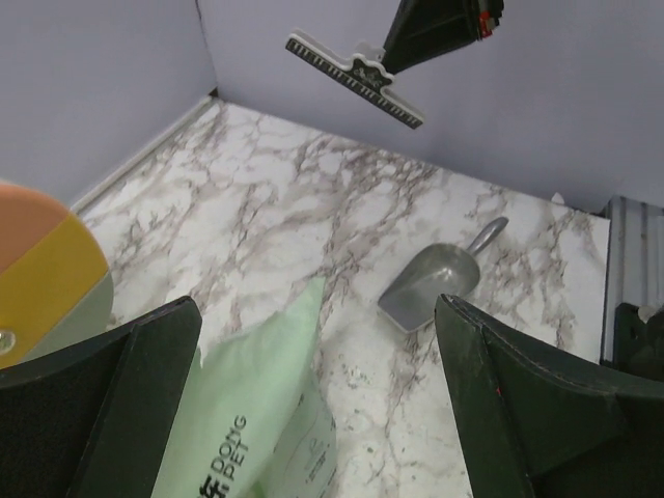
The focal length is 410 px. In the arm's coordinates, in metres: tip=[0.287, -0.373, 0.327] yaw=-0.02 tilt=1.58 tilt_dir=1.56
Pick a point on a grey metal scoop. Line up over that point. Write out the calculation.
Grey metal scoop: pixel (443, 269)
Spot straight below the gripper: (321, 461)
Gap right in the image ≈ 0.156 m
Gap up in the image ≈ 0.250 m
Image right, in the arm's axes = (cos(yaw), sin(yaw)) = (cos(-0.02), sin(-0.02)) = (1.000, -0.020)
Image up, in the arm's axes = (-sin(yaw), cos(yaw)) = (0.020, 1.000)
Move = gap right * image right + gap up * image up = 0.156 * (1.000, -0.020) + 0.250 * (0.020, 1.000) = (0.161, 0.247) m
Target = tip + move = (0.287, -0.373) + (0.161, 0.247) = (0.448, -0.126) m
Distance to move = sqrt(0.161^2 + 0.247^2) = 0.295 m
Lined up already (within 0.02 m)? 0.295 >= 0.02, so no
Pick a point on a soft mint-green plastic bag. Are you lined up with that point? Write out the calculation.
Soft mint-green plastic bag: pixel (252, 433)
Spot straight below the gripper: (321, 461)
Gap right in the image ≈ -0.037 m
Gap up in the image ≈ -0.013 m, after correcting for the viewing angle (in raw pixels, the point is above the landing spot)
Image right, in the arm's axes = (cos(yaw), sin(yaw)) = (cos(-0.02), sin(-0.02)) = (1.000, -0.020)
Image up, in the arm's axes = (-sin(yaw), cos(yaw)) = (0.020, 1.000)
Move = gap right * image right + gap up * image up = -0.037 * (1.000, -0.020) + (-0.013) * (0.020, 1.000) = (-0.037, -0.012) m
Target = tip + move = (0.287, -0.373) + (-0.037, -0.012) = (0.250, -0.385) m
Distance to move = sqrt((-0.037)^2 + (-0.012)^2) = 0.039 m
Lined up (within 0.02 m)? 0.039 >= 0.02, so no
